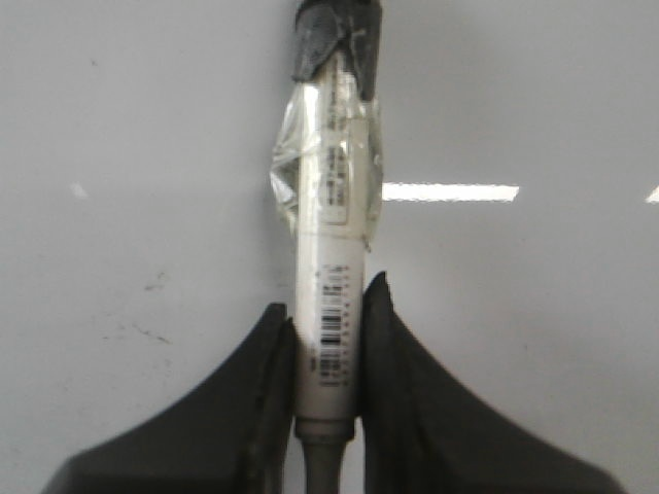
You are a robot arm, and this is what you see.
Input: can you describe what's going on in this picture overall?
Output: a dark gripper reaches in from the bottom, around a slim white pen-like object with a barcode label on it. there's a dark piece and some clear wrapping at the object's upper end. behind it is a pale grey surface with a few dark scuffs and a bright white strip.
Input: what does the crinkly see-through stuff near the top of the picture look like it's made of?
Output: it looks like thin clear plastic.
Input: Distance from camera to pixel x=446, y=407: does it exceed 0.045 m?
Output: yes
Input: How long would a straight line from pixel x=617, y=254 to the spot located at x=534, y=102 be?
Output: 0.049 m
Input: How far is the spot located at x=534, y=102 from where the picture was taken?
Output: 0.143 m
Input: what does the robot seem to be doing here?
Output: it seems to be gripping or picking up a slim white pen-like object.
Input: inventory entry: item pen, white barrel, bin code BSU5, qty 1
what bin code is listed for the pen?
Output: bin code BSU5
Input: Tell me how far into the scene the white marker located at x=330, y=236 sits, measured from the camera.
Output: 0.111 m
